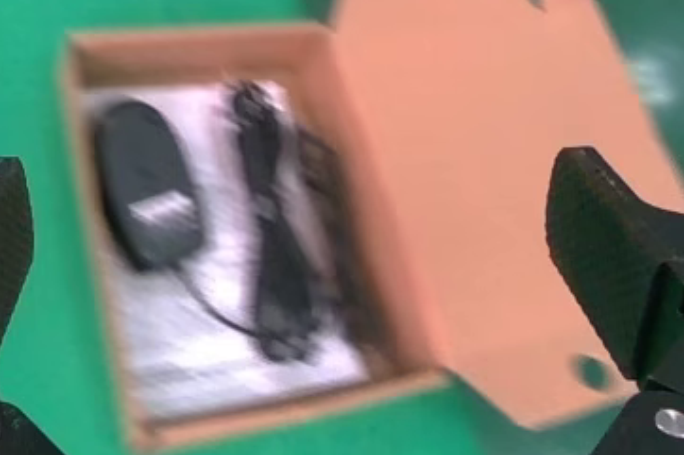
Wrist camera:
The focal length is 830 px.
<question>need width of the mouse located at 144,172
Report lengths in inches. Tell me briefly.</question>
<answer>Probably around 2.2 in.</answer>
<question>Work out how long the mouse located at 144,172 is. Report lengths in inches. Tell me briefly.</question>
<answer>Roughly 4.3 in at its longest.</answer>
